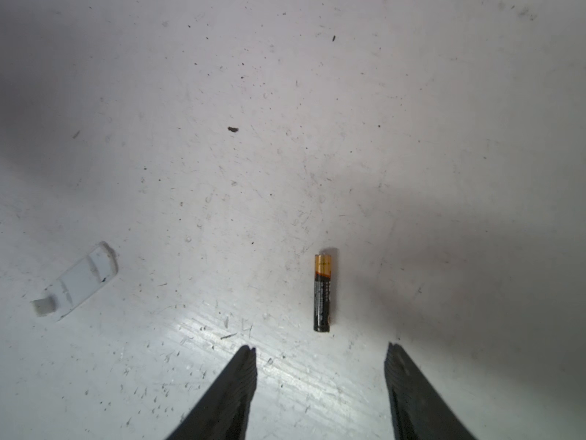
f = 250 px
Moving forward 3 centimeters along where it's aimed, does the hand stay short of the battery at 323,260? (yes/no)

Yes

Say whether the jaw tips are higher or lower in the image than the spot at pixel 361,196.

Lower

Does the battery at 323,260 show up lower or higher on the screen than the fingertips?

Higher

